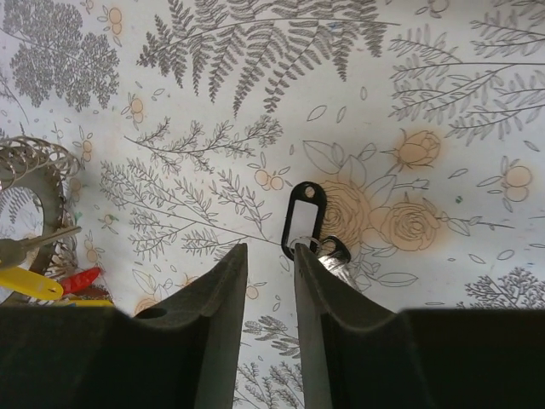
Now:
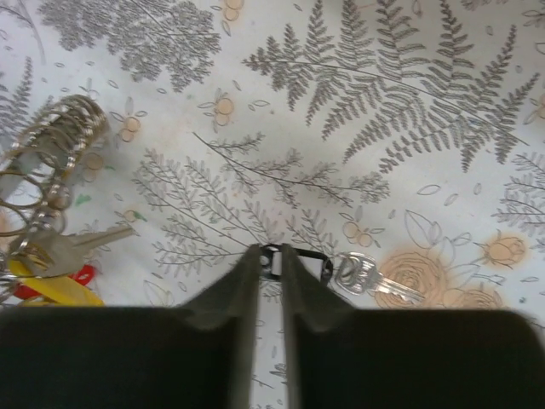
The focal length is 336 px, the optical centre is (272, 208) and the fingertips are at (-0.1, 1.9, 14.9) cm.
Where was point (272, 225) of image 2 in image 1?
[200, 194]
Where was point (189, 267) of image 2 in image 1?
[156, 249]
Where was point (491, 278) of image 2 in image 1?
[414, 184]
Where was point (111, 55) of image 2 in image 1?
[60, 99]
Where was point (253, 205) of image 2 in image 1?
[181, 181]
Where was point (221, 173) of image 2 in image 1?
[152, 162]
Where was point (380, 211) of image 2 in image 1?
[280, 151]
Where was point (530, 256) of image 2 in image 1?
[449, 146]
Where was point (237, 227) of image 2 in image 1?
[176, 204]
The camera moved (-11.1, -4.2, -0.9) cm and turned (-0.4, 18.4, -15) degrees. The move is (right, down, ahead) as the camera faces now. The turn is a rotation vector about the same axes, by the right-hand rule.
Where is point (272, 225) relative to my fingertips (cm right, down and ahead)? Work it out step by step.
Match in image 1: (200, 194)
Lens distortion: small
Corrected for the turn = (200, 194) rotated by (0.4, -18.4, 15) degrees = (83, 154)
Parallax in x = 83 − 272 = -189 px
Pixels from centre = 83 − 272 = -189 px
Depth = (focal length × move right − pixels from centre × move ahead) ÷ parallax = (336 × (-11.1) − (-189) × (-0.9)) ÷ (-189) = (-3729.6 − 170.1) ÷ (-189) = -3899.7 ÷ (-189) = 20.6 cm
Right of the camera = (x − centre x) × depth ÷ focal length = (272 − 272) × 20.6 ÷ 336 = 0.0 cm
Down from the camera = (y − centre y) × depth ÷ focal length = (225 − 208) × 20.6 ÷ 336 = 1.0 cm
From the fingertips = (right, down, depth) − fingertips = (0.0, 1.0, 20.6) − (-0.1, 1.9, 14.9) = (0.1, -0.9, 5.7) cm
Is that point where the fingertips would close? no
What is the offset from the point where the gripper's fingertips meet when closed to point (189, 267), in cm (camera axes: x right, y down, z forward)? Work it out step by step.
Match in image 1: (156, 249)
Lens distortion: small
Corrected for the turn = (156, 249) rotated by (0.4, -18.4, 15) degrees = (8, 201)
Parallax in x = 8 − 189 = -181 px
Pixels from centre = 8 − 272 = -264 px
Depth = (focal length × move right − pixels from centre × move ahead) ÷ parallax = (336 × (-11.1) − (-264) × (-0.9)) ÷ (-181) = (-3729.6 − 237.6) ÷ (-181) = -3967.2 ÷ (-181) = 21.9 cm
Right of the camera = (x − centre x) × depth ÷ focal length = (189 − 272) × 21.9 ÷ 336 = -5.4 cm
Down from the camera = (y − centre y) × depth ÷ focal length = (267 − 208) × 21.9 ÷ 336 = 3.8 cm
From the fingertips = (right, down, depth) − fingertips = (-5.4, 3.8, 21.9) − (-0.1, 1.9, 14.9) = (-5.3, 1.9, 7.0) cm
Is that point where the fingertips would close? no
